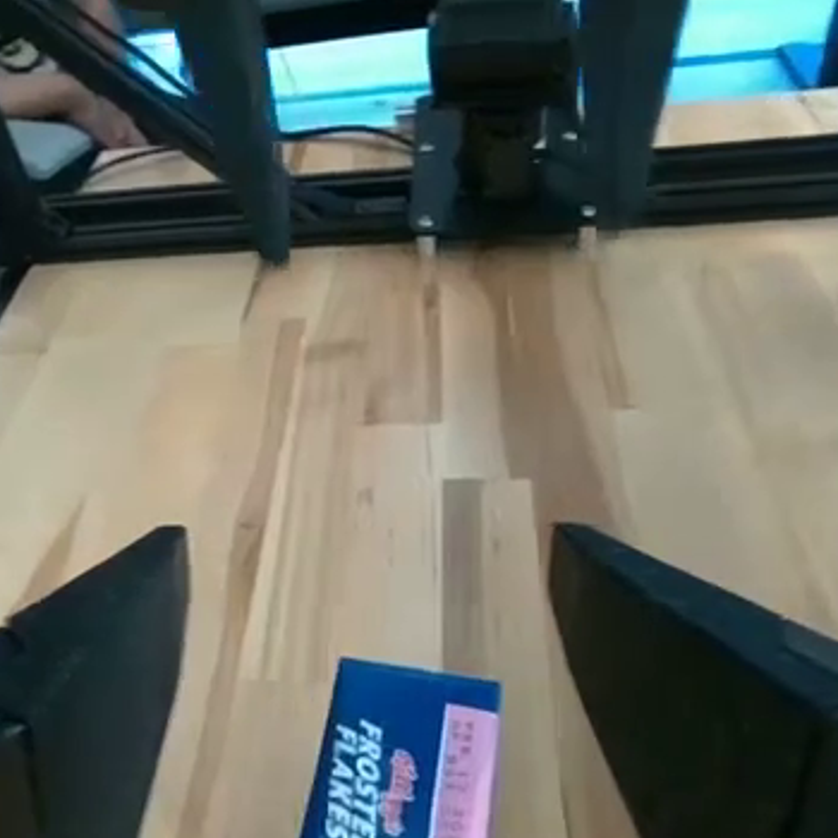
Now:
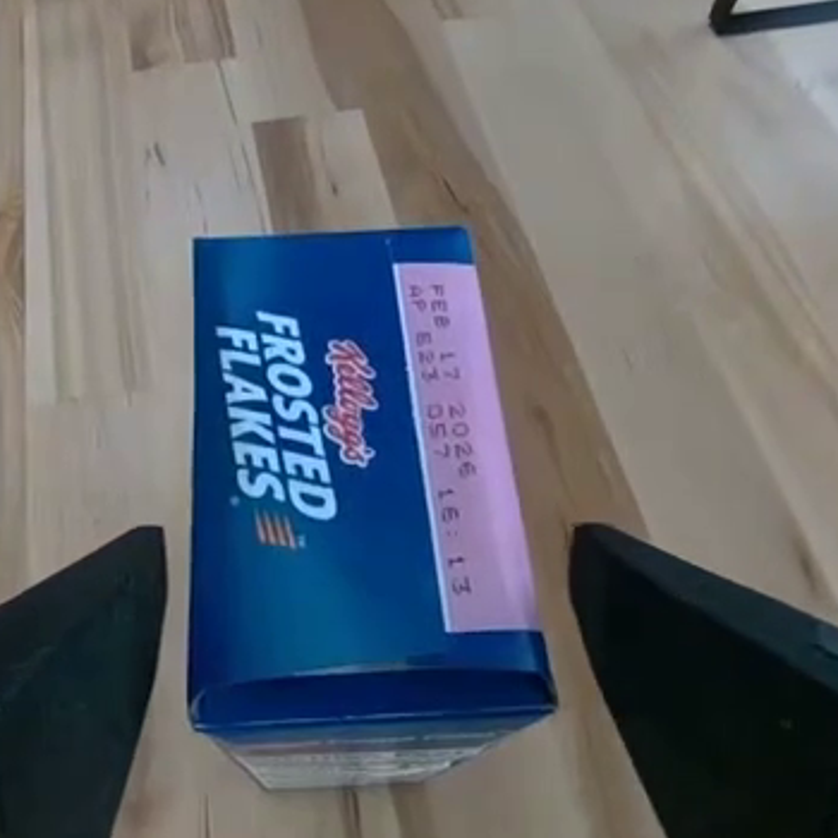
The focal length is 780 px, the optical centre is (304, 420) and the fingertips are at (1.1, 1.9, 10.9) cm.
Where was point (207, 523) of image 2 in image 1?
out of view
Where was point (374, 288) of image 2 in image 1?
[431, 718]
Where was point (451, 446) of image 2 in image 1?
[448, 836]
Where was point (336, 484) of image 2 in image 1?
out of view
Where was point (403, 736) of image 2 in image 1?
out of view
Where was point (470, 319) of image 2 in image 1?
[484, 750]
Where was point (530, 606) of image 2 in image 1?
out of view
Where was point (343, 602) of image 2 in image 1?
out of view
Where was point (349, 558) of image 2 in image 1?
out of view
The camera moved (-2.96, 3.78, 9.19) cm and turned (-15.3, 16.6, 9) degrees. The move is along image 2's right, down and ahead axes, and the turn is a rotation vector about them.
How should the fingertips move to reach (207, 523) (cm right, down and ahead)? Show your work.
Match in image 1: out of view, so can't triangulate
Depth ≈ 9.5 cm
Right of the camera = (x - centre x) * depth / focal length = (207 - 304) * 9.5 / 780 = -1.2 cm
Down from the camera = (y - centre y) * depth / focal length = (523 - 420) * 9.5 / 780 = 1.3 cm
Offset = (right, down, depth) - fingertips = (-1.2, 1.3, 9.5) - (1.1, 1.9, 10.9) = (-2.3, -0.6, -1.4) cm
Would the fingertips close on that exact spot? maybe
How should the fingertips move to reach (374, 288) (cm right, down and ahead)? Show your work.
Match in image 1: (431, 718)
Lens distortion: small
Corrected for the turn = (431, 718) rotated by (15.3, -16.6, -9) degrees = (228, 490)
Parallax in y = 490 - 288 = 202 px
Pixels from centre = 490 - 420 = 70 px
Depth = (focal length * move down - pixels from centre * move ahead) / parallax = (780 * 3.78 - 70 * 9.19) / 202 = (2948.4 - 643.3) / 202 = 2305.1 / 202 = 11.4 cm
Right of the camera = (x - centre x) * depth / focal length = (374 - 304) * 11.4 / 780 = 1.0 cm
Down from the camera = (y - centre y) * depth / focal length = (288 - 420) * 11.4 / 780 = -1.9 cm
Offset = (right, down, depth) - fingertips = (1.0, -1.9, 11.4) - (1.1, 1.9, 10.9) = (-0.1, -3.8, 0.5) cm
Would the fingertips close on that exact spot? no
